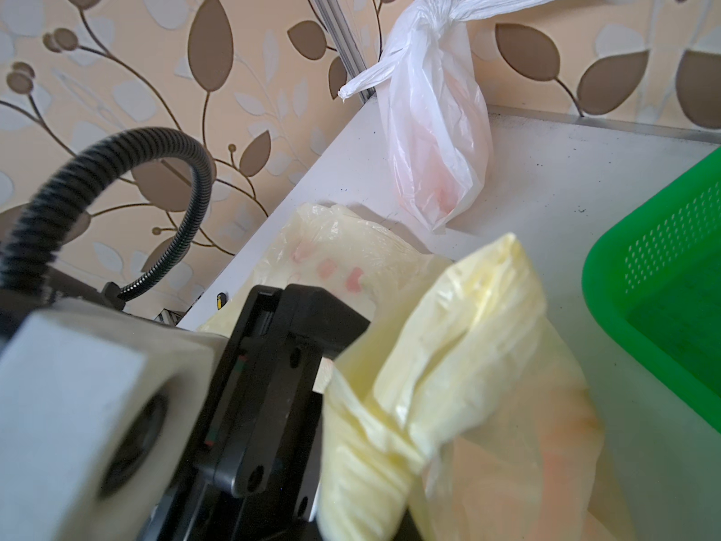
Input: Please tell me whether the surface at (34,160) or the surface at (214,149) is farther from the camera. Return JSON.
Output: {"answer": "surface at (214,149)"}
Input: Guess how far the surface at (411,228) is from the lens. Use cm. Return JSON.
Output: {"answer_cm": 50.9}
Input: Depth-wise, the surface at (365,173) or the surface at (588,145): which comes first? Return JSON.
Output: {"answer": "surface at (588,145)"}
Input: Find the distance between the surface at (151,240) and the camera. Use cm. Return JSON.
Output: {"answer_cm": 65.3}
